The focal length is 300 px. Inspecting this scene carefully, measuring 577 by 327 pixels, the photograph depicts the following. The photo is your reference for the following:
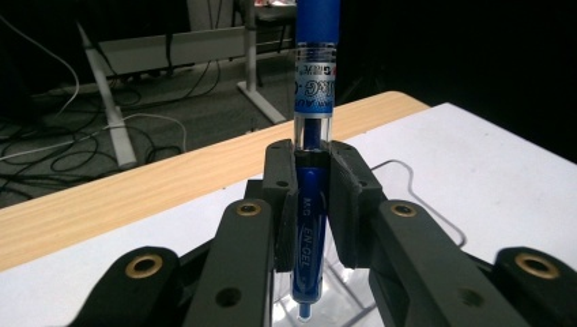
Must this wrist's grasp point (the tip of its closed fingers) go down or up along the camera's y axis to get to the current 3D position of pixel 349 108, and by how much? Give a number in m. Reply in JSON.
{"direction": "up", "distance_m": 0.098}

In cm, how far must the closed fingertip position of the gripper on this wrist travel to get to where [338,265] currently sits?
15.2

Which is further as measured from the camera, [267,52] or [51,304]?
[267,52]

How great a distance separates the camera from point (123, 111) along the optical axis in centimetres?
158.0

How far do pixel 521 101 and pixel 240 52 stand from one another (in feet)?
4.221

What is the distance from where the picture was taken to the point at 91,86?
1620 millimetres

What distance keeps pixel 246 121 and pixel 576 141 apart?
4.221 ft

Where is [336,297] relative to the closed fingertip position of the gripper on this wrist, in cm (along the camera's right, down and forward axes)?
(2.7, 9.3, 10.8)

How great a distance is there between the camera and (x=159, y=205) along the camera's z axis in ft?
0.997

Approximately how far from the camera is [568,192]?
33.2cm

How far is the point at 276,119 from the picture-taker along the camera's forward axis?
5.139 feet

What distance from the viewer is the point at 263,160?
369 millimetres

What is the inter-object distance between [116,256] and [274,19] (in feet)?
5.420

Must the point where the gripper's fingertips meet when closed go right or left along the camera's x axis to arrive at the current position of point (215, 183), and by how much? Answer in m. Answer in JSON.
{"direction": "left", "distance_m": 0.092}

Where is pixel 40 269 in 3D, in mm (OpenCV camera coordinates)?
(-189, 80, 222)

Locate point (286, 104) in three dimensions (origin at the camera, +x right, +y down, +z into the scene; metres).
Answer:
(-0.013, -0.346, 1.723)

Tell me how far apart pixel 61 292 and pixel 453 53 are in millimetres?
1001

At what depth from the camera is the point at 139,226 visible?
257 millimetres

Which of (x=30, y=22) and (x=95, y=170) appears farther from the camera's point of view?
(x=30, y=22)

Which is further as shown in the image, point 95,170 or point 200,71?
point 200,71

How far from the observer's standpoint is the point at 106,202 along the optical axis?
30.1 centimetres

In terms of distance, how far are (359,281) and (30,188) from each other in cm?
139.9

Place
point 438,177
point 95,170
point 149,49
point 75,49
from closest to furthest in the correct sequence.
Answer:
1. point 438,177
2. point 95,170
3. point 149,49
4. point 75,49

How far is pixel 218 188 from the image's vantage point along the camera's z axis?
1.071ft

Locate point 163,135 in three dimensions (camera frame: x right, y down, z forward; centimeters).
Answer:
(-60.9, -13.7, 143.9)

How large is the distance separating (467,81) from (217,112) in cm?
120.6

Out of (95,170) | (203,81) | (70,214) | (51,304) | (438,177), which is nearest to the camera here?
(51,304)
